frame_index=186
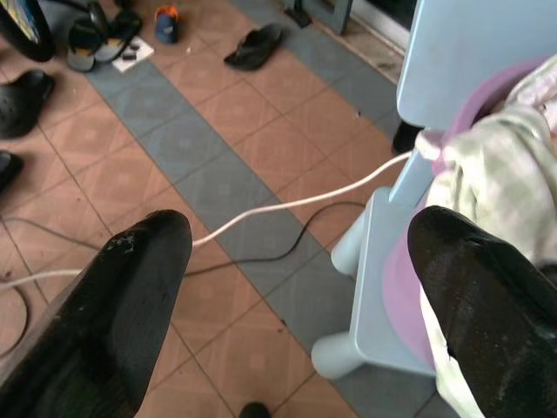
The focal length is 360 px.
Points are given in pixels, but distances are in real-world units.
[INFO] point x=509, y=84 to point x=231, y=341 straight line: 0.705 m
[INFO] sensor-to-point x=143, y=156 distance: 0.968 m
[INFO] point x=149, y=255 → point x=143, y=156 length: 0.973 m
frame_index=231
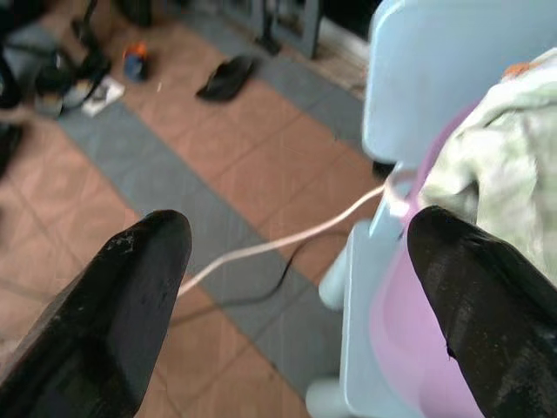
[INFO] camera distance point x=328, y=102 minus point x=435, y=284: 0.994 m
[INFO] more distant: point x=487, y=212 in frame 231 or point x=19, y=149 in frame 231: point x=19, y=149 in frame 231
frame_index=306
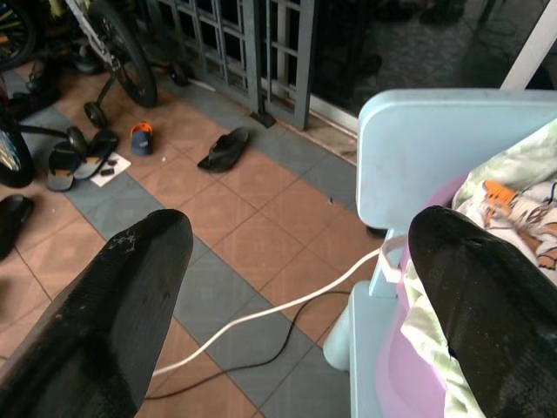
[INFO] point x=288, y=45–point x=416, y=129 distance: 0.889 m
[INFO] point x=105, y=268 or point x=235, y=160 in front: point x=105, y=268
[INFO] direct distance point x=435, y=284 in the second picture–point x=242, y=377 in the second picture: 0.753 m
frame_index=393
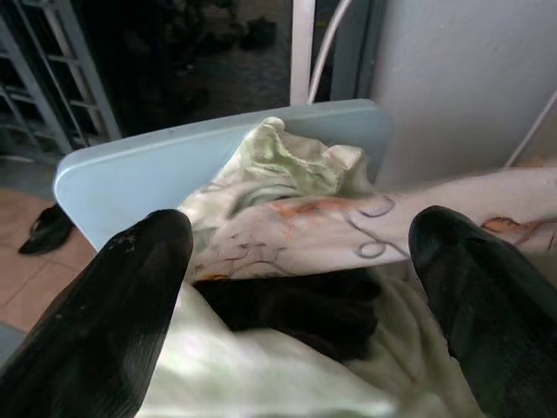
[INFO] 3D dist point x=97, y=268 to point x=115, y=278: 0.006 m
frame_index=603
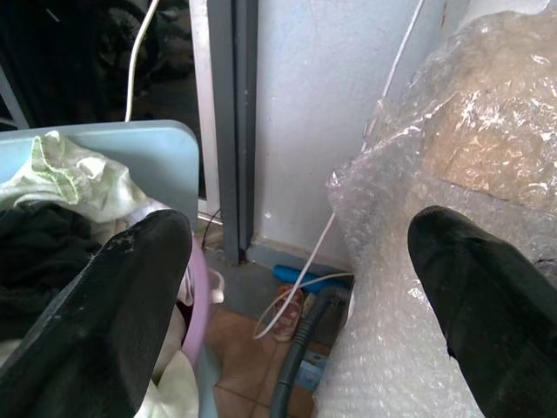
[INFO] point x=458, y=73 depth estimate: 0.150 m
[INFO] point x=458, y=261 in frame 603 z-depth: 0.076 m
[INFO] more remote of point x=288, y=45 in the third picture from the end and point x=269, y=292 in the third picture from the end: point x=288, y=45 in the third picture from the end
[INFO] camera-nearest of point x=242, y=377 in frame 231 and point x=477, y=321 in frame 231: point x=477, y=321 in frame 231
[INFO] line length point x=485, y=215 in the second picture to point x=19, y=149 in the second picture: 1.177 m
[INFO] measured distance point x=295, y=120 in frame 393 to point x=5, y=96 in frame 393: 1.098 m
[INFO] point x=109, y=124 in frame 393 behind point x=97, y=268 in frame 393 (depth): 0.949 m
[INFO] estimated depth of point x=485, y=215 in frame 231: 0.179 m
